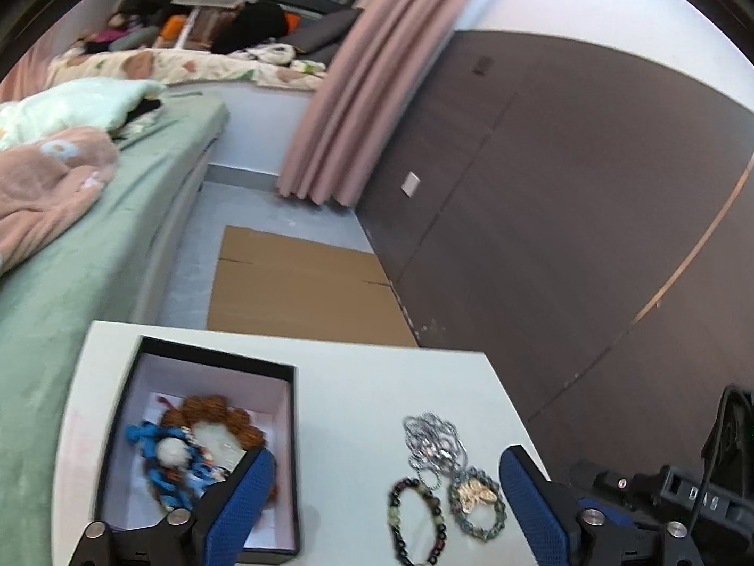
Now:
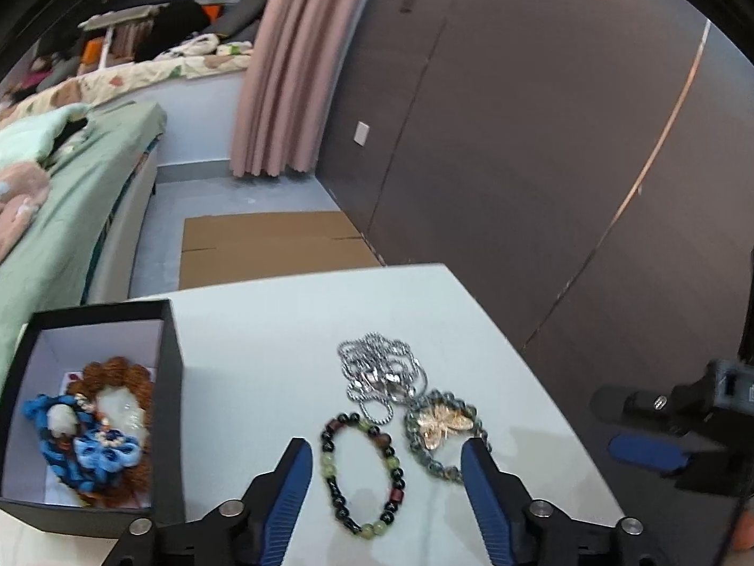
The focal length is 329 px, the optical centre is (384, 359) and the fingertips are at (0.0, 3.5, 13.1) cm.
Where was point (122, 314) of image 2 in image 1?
[244, 365]
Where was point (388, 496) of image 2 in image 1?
[434, 545]
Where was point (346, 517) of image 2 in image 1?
[404, 557]
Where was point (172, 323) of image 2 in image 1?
[293, 386]
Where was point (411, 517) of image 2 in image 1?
[449, 561]
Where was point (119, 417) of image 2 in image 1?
[220, 453]
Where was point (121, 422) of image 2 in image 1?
[223, 459]
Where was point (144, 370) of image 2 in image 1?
[247, 414]
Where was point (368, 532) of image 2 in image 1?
out of view
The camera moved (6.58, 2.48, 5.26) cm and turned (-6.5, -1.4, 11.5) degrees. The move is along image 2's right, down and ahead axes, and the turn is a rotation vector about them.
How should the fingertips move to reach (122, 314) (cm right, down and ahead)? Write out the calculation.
In image 1: (244, 365)
Lens distortion: too large to triangulate
Depth ≈ 14.0 cm
Right of the camera ≈ -14.8 cm
Down from the camera ≈ -2.5 cm
From the fingertips = (right, down, depth) − fingertips = (-14.8, -2.5, 14.0) − (0.0, 3.5, 13.1) = (-14.8, -6.0, 0.9) cm
Between the fingers? no
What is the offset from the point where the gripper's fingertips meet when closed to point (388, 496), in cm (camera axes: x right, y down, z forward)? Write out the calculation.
In image 1: (434, 545)
Lens distortion: too large to triangulate
Depth ≈ 17.9 cm
Right of the camera ≈ 0.2 cm
Down from the camera ≈ 8.0 cm
From the fingertips = (right, down, depth) − fingertips = (0.2, 8.0, 17.9) − (0.0, 3.5, 13.1) = (0.2, 4.5, 4.8) cm
Between the fingers? no
